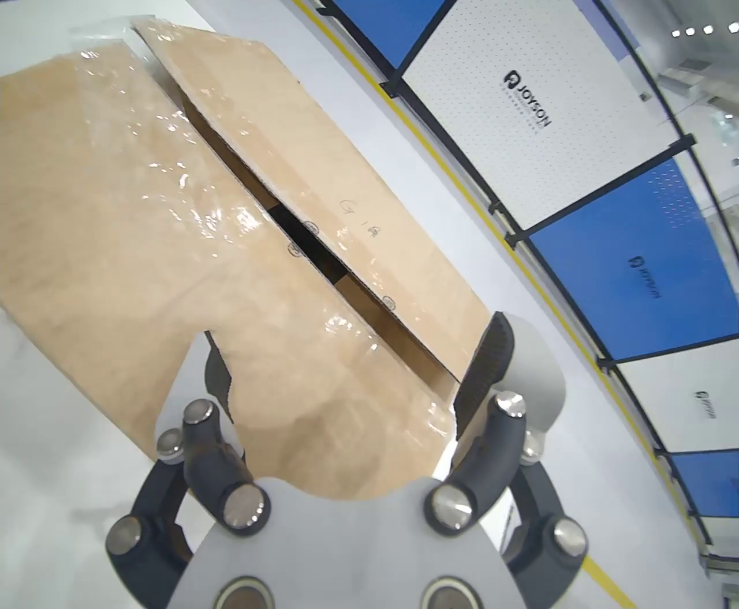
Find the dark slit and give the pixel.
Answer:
(291,230)

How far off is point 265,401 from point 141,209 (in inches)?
4.02

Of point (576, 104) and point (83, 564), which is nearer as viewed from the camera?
point (83, 564)

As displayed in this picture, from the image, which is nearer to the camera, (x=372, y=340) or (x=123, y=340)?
(x=123, y=340)

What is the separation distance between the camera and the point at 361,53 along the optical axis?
1.879 metres

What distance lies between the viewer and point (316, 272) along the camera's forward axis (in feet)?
0.494

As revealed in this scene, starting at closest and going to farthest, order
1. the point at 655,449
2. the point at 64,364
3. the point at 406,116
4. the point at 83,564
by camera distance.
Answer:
the point at 64,364 → the point at 83,564 → the point at 406,116 → the point at 655,449

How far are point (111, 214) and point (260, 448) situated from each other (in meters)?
0.119

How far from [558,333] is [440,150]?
1679 mm

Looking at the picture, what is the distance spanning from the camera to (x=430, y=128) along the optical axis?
205.8 centimetres

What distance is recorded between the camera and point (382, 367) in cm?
15.5

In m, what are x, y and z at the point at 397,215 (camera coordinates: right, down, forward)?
(0.027, -0.074, 0.222)

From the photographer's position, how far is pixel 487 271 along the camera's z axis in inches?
72.99

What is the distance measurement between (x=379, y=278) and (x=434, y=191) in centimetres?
186.6

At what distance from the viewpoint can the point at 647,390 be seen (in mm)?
2341

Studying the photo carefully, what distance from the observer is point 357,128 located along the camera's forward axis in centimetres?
158.5

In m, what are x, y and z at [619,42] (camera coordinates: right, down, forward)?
(1.357, -1.426, 1.243)

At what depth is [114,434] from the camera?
212 mm
